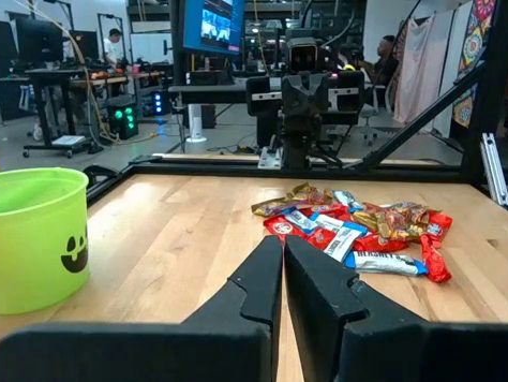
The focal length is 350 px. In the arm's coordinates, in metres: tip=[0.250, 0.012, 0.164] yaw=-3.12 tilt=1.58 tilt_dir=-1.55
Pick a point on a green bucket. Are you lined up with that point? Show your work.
Green bucket: at (44, 269)
Going straight down, the gripper lands: below the image
Gap right in the image ≈ -0.216 m
Gap up in the image ≈ 0.203 m
Image right, in the arm's axes = (cos(yaw), sin(yaw)) = (cos(-3.12), sin(-3.12)) = (-1.000, -0.022)
Image up, in the arm's axes = (-sin(yaw), cos(yaw)) = (0.022, -1.000)
Move = gap right × image right + gap up × image up = -0.216 × (-1.000, -0.022) + 0.203 × (0.022, -1.000) = (0.220, -0.198) m
Target = tip + move = (0.250, 0.012) + (0.220, -0.198) = (0.470, -0.186) m
Length of the move = √(0.220² + (-0.198)²) = 0.296 m
Lined up (within 0.02 m)? 0.296 ≥ 0.02, so no
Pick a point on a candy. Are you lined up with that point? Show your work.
Candy: at (368, 262)
Going straight down, the gripper lands: below the image
Gap right in the image ≈ 0.130 m
Gap up in the image ≈ 0.268 m
Image right, in the arm's axes = (cos(yaw), sin(yaw)) = (cos(-3.12), sin(-3.12)) = (-1.000, -0.022)
Image up, in the arm's axes = (-sin(yaw), cos(yaw)) = (0.022, -1.000)
Move = gap right × image right + gap up × image up = 0.130 × (-1.000, -0.022) + 0.268 × (0.022, -1.000) = (-0.124, -0.271) m
Target = tip + move = (0.250, 0.012) + (-0.124, -0.271) = (0.126, -0.259) m
Length of the move = √((-0.124)² + (-0.271)²) = 0.298 m
Lined up (within 0.02 m)? 0.298 ≥ 0.02, so no
